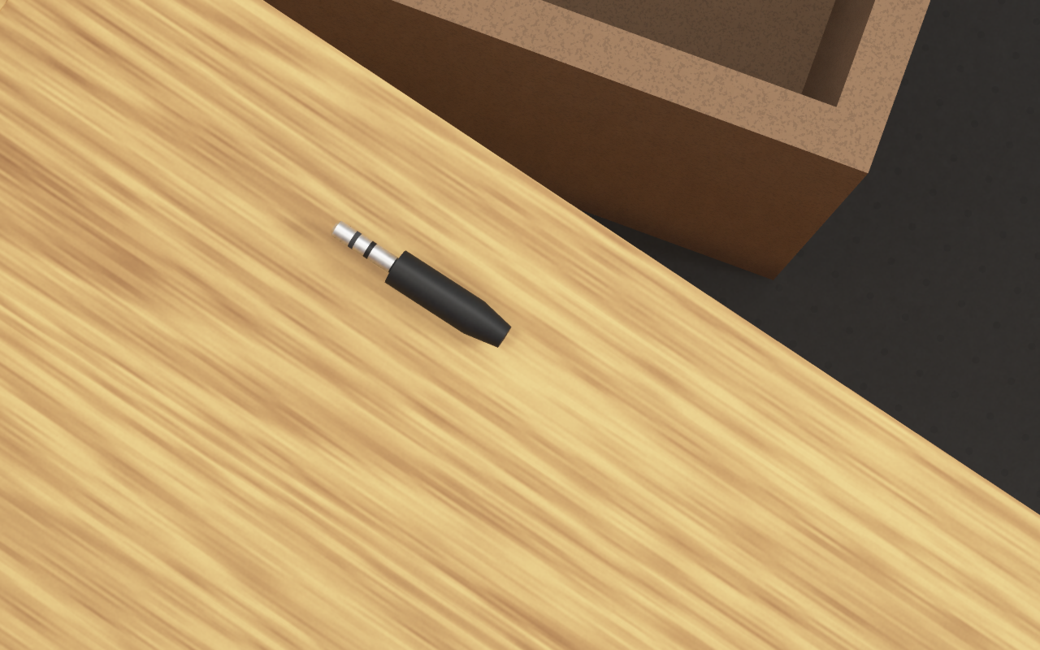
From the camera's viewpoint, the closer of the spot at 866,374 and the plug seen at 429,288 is the plug seen at 429,288.
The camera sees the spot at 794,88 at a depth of 78.5 cm.
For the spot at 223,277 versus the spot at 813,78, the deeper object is the spot at 813,78.
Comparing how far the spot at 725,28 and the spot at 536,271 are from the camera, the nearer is the spot at 536,271.
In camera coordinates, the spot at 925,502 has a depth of 47.5 cm.
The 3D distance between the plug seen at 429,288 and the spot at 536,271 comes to 2.2 cm.
